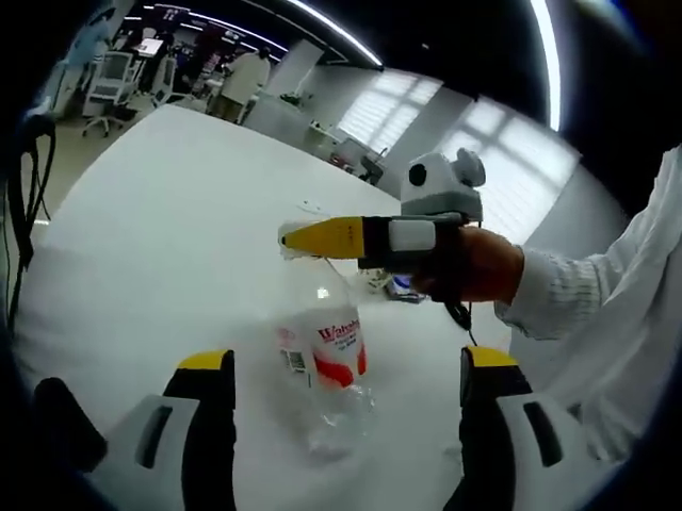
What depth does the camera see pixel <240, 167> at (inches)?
It's about 17.9 inches away.
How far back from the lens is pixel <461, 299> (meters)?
Depth: 0.200 meters.
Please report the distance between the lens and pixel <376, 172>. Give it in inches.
Estimated at 119.6 inches.
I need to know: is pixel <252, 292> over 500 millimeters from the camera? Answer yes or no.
No.
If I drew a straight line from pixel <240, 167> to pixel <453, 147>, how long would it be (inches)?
The distance is about 115.9 inches.
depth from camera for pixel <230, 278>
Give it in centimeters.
About 22.6 centimeters.
